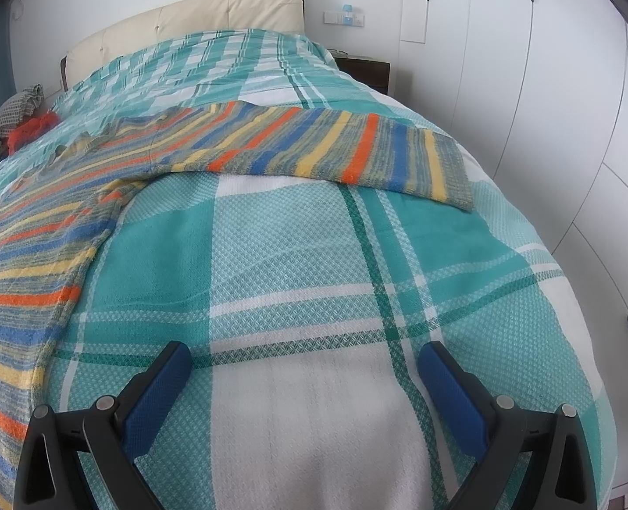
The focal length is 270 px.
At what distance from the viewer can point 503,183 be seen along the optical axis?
79.8 centimetres

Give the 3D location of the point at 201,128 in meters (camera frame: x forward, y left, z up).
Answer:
(0.235, 0.113, 0.130)

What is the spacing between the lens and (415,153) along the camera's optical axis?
0.191m

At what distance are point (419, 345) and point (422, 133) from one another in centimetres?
19.3

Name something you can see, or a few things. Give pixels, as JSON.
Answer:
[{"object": "cream headboard", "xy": [194, 22]}]

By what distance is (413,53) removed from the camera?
3.911 feet

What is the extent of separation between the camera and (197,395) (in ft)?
0.282

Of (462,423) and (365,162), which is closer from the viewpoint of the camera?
(462,423)

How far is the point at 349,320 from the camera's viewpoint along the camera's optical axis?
10.4 centimetres

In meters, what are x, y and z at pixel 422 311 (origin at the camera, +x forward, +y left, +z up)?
(0.112, -0.049, -0.025)

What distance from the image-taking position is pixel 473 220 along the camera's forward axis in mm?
154

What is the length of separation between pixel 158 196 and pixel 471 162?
0.262 m

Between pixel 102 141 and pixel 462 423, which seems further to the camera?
pixel 102 141

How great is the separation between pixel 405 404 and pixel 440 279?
6.3 cm

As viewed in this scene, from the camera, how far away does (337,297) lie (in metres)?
0.109

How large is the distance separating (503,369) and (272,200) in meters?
0.145

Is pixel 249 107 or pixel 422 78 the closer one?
pixel 249 107

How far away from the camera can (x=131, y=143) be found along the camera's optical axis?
235mm
